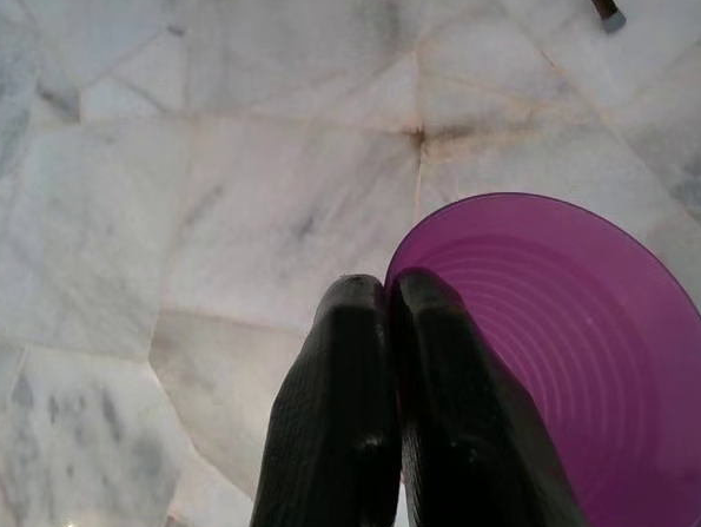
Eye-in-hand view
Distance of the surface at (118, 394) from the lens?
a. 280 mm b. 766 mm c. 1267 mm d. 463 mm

b

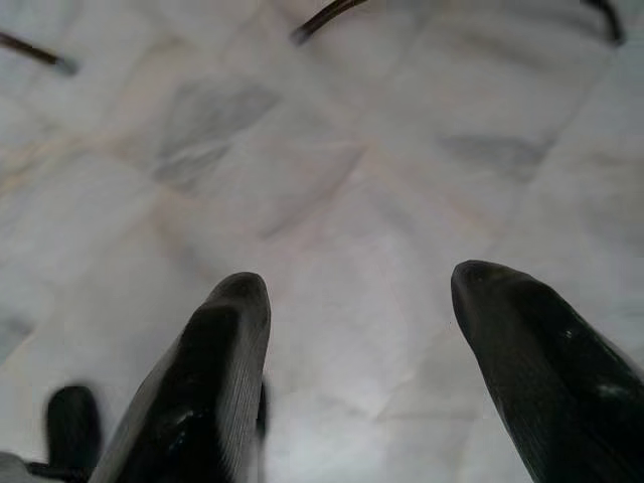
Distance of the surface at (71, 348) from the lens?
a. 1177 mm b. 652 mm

b

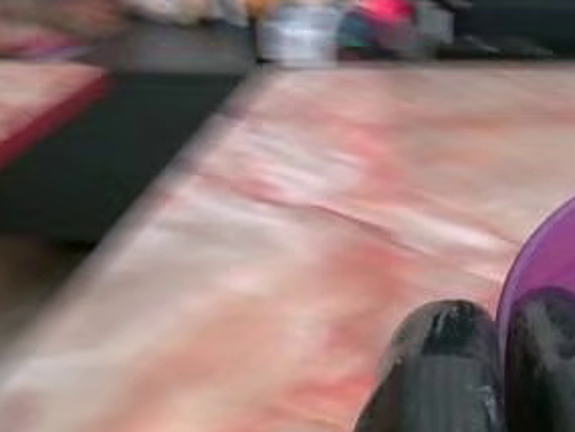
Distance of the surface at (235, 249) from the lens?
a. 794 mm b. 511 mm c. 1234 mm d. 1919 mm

b

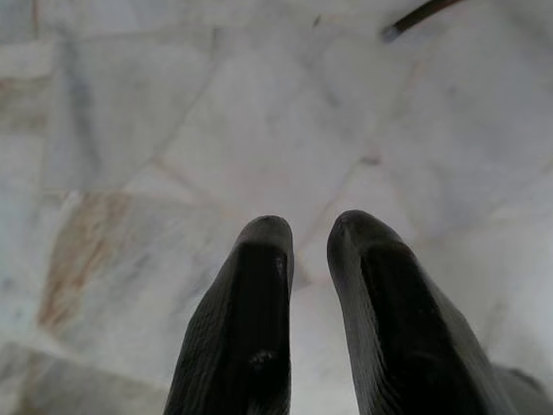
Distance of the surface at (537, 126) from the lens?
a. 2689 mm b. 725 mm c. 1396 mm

b

